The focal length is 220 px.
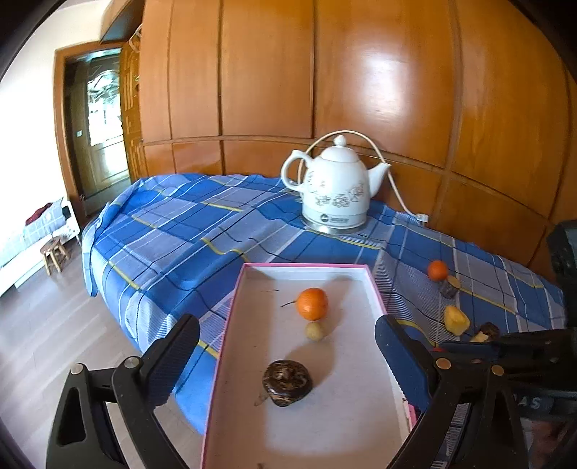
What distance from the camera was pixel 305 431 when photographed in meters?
0.16

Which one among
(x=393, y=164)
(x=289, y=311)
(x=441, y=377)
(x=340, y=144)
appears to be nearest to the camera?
(x=441, y=377)

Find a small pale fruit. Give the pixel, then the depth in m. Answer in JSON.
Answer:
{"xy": [315, 330], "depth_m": 0.238}

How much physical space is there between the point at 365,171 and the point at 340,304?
0.28m

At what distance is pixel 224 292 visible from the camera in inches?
12.29

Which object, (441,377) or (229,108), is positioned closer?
(441,377)

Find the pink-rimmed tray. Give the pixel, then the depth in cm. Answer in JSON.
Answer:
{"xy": [231, 318], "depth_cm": 24.7}

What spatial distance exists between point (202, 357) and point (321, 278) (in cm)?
20.3

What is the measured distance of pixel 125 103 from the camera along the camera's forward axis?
1506 mm

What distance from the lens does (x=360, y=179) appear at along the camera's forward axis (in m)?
0.41

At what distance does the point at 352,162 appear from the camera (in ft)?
1.32

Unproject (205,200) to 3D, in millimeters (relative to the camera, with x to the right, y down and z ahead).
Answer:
(-237, -148, 607)

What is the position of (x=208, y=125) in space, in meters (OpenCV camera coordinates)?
(-0.311, -0.500, 0.739)

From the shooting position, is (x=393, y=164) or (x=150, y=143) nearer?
(x=393, y=164)

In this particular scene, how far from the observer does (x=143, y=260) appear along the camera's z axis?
37.3 centimetres

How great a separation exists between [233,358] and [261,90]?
2.359 feet

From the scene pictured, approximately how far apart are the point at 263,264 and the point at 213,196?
40.5cm

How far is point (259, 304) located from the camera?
0.29 meters

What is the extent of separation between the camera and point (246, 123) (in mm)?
657
